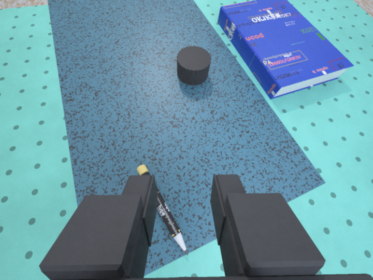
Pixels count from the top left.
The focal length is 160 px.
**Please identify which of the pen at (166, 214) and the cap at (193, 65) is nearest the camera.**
the pen

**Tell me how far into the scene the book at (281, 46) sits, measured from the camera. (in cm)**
about 23.2 cm

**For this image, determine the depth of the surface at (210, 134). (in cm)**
about 19.9 cm

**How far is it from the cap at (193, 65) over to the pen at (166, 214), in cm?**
about 18.0 cm

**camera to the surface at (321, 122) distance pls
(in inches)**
about 8.4 in

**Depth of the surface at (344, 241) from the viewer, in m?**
about 0.159 m

